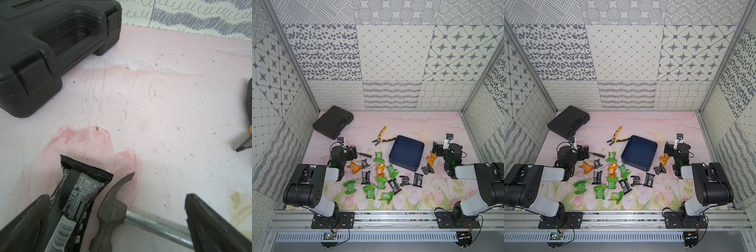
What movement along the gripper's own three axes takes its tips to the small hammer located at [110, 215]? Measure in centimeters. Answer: Left 0.6 cm; down 2.8 cm; forward 0.9 cm.
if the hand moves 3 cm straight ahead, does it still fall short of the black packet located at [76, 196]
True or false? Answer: False.
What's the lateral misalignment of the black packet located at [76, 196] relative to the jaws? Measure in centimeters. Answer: Left 3.5 cm.
